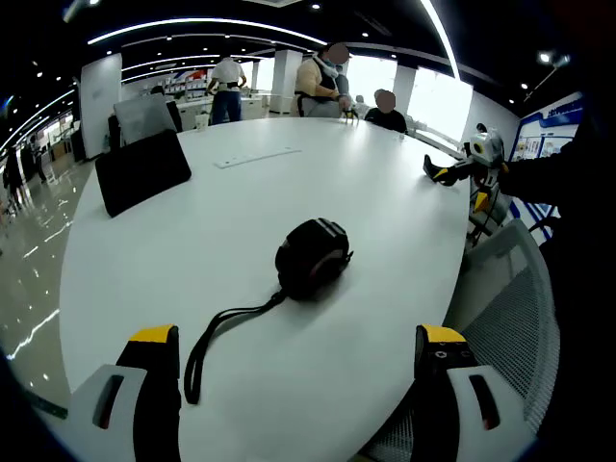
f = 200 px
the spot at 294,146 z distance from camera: 0.697 m
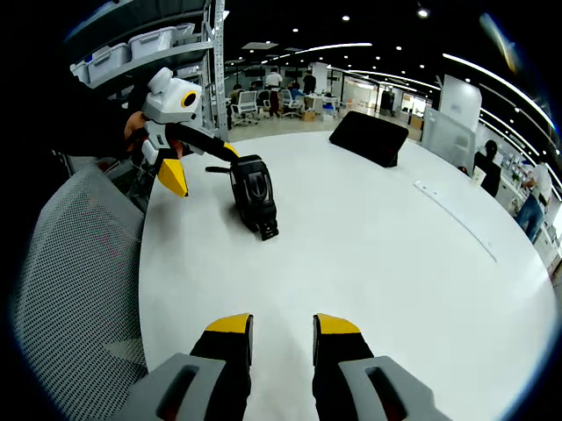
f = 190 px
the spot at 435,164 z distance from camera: 0.480 m
